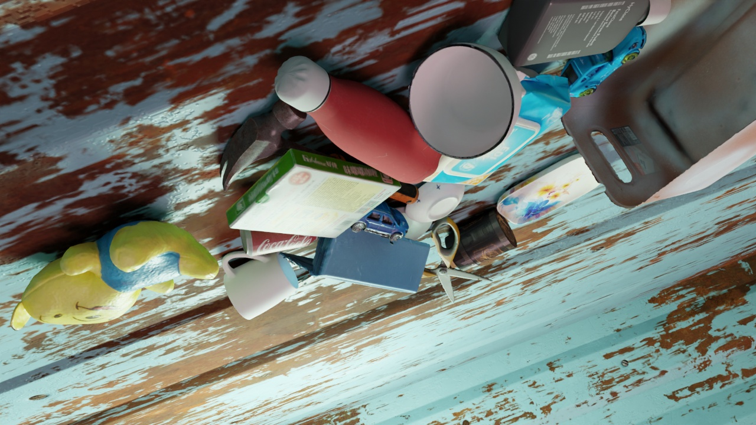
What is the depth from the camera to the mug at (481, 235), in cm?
101.3
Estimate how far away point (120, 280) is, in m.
0.614
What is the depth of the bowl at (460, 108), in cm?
55.9
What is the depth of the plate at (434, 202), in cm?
83.5
